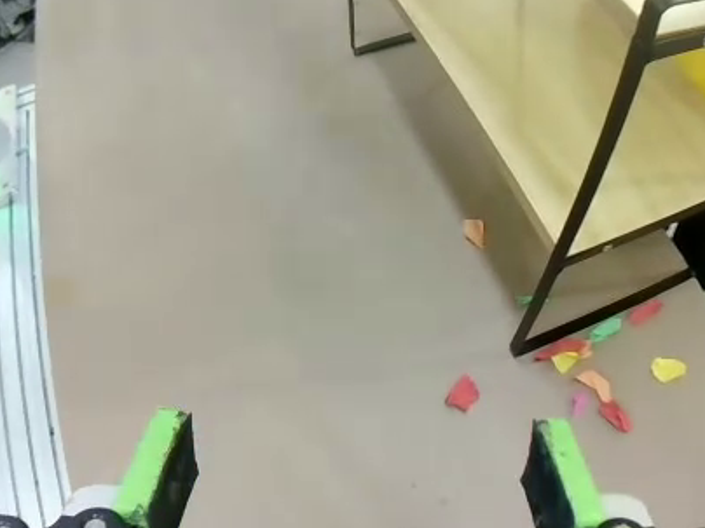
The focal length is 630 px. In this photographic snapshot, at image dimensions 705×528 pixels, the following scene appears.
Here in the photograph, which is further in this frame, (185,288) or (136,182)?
(136,182)

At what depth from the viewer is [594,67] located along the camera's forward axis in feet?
1.517

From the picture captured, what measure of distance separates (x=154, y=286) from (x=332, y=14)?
0.409m

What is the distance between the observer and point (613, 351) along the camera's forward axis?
517mm

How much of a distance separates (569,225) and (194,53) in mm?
546

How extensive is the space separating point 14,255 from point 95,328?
0.313 meters

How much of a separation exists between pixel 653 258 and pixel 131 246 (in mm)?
509

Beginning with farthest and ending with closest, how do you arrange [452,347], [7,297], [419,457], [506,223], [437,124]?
[7,297] → [437,124] → [506,223] → [452,347] → [419,457]

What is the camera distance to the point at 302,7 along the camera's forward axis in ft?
2.474

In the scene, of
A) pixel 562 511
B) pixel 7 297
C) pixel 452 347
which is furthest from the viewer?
pixel 7 297

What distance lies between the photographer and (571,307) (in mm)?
540

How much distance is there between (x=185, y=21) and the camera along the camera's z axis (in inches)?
29.83

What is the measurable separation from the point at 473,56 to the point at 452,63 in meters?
0.019

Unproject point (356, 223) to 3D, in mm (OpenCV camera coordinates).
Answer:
(4, -38, 593)

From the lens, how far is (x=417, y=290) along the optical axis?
1.825 ft

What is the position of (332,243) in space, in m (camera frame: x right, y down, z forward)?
(-0.019, -0.019, 0.585)

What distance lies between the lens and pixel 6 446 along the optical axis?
0.638 metres

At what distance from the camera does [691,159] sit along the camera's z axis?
0.416 m

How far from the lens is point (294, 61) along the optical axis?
70.6 centimetres

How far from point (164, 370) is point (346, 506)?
19.7 centimetres

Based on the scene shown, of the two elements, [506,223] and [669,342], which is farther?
[506,223]

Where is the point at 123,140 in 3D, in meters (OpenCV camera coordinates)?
(-0.257, -0.138, 0.662)

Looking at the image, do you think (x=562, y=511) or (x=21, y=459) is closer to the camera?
(x=562, y=511)
